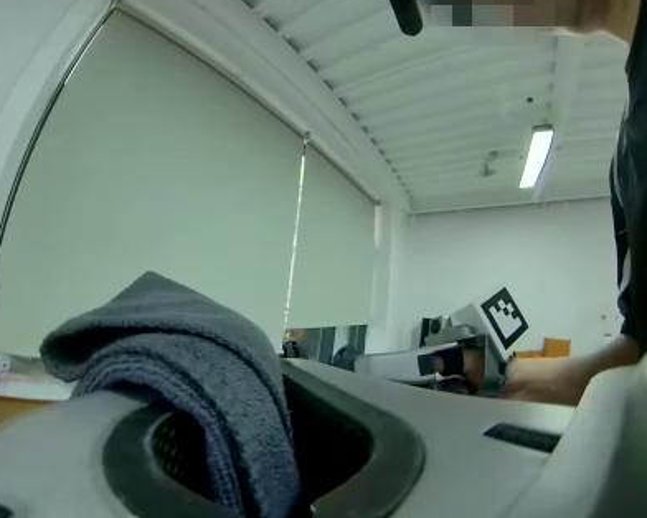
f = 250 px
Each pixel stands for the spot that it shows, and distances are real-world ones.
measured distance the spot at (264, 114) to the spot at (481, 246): 11.4 ft
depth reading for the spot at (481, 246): 11.8 ft
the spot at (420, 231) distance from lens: 13.4 ft
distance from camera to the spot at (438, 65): 5.4 ft
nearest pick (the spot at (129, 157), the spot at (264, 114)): The spot at (129, 157)
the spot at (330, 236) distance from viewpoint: 8.1 ft
